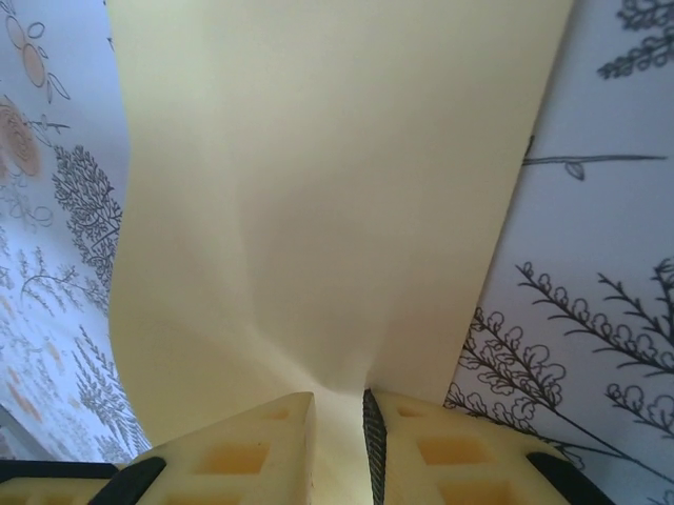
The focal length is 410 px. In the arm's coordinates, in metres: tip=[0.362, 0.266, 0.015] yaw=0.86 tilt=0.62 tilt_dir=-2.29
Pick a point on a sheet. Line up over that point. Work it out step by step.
Sheet: at (317, 189)
Where the gripper would land: (353, 399)
Error right in the image ≈ -0.007 m
Error up in the image ≈ 0.049 m
Image right, in the arm's axes = (cos(yaw), sin(yaw)) = (cos(0.86), sin(0.86)) = (0.652, 0.758)
Image up, in the arm's axes = (-sin(yaw), cos(yaw)) = (-0.758, 0.652)
Move = error right * image right + error up * image up = -0.007 * (0.652, 0.758) + 0.049 * (-0.758, 0.652) = (-0.042, 0.027) m
Goal = tip + move = (0.362, 0.266) + (-0.042, 0.027) = (0.320, 0.293) m
Distance to move = sqrt((-0.042)^2 + 0.027^2) = 0.050 m
Already lined up (within 0.02 m)? 0.050 >= 0.02, so no
